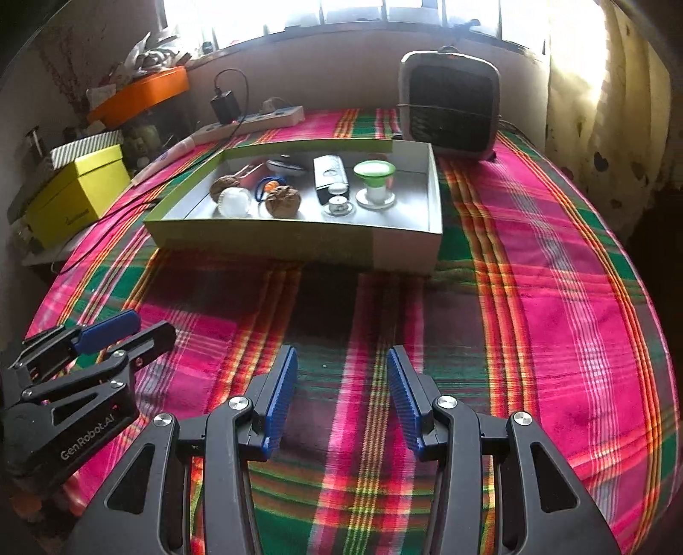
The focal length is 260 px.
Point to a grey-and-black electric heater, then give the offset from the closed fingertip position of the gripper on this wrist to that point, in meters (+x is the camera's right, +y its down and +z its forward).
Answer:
(450, 106), offset (0.119, -0.231, 0.088)

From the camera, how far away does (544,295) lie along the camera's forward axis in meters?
0.138

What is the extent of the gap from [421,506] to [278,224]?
166 mm

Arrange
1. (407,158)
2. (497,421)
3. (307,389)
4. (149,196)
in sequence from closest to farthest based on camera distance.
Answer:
(497,421) → (307,389) → (407,158) → (149,196)

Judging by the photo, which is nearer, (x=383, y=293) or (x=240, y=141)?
(x=383, y=293)

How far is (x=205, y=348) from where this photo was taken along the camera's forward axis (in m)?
0.140

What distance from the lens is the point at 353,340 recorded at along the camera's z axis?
13.7cm

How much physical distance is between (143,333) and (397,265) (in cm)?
15.7

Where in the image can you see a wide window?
(384,13)

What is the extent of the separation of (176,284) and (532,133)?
2.523 feet

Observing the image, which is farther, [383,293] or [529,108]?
[529,108]

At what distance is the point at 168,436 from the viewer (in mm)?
55

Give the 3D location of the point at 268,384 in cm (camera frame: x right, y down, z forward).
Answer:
(-2.6, 3.6, 8.9)

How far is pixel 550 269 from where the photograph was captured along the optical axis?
0.151 meters

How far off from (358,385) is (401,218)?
0.432 feet

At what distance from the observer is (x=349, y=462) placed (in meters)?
0.097

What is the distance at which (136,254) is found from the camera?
214 millimetres

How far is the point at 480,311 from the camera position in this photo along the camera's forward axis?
0.139m

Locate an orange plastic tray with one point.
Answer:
(141,94)

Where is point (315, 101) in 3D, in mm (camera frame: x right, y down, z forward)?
(-55, -435, 504)
